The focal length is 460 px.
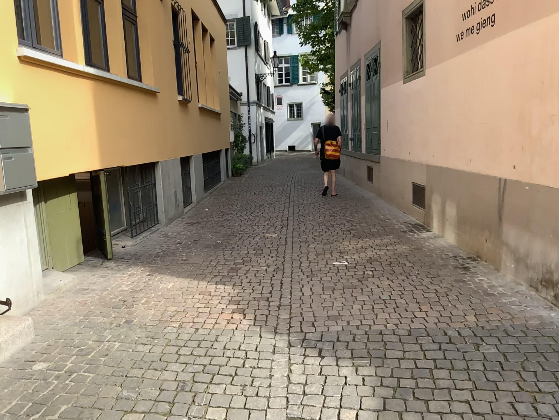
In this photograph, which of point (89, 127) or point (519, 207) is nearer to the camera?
point (519, 207)

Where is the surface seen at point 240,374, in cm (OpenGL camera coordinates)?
(-21, -101, -286)

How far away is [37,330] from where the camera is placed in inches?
133

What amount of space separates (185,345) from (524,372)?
2.15 meters

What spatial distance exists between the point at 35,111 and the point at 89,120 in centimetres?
73

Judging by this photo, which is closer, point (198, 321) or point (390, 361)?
point (390, 361)

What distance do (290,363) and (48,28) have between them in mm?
3402

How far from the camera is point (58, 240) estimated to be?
434 centimetres

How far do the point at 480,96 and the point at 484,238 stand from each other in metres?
1.46

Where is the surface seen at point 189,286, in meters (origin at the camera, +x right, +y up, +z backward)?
(-0.82, -0.74, -4.49)

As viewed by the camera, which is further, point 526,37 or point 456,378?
point 526,37

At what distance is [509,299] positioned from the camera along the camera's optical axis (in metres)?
3.80

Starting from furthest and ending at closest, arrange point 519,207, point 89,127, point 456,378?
point 89,127 > point 519,207 > point 456,378

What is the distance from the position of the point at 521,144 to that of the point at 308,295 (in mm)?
2254

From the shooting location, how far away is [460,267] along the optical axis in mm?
4801

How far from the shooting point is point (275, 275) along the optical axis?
4836 millimetres

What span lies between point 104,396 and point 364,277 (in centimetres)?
280

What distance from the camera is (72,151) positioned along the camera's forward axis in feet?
14.8

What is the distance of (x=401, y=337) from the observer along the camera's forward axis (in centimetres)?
328

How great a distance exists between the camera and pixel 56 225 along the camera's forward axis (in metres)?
4.29

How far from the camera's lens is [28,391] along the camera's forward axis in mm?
2570

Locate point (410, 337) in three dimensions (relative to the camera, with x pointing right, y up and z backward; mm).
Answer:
(960, -894, -3275)

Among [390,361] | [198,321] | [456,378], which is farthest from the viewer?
[198,321]
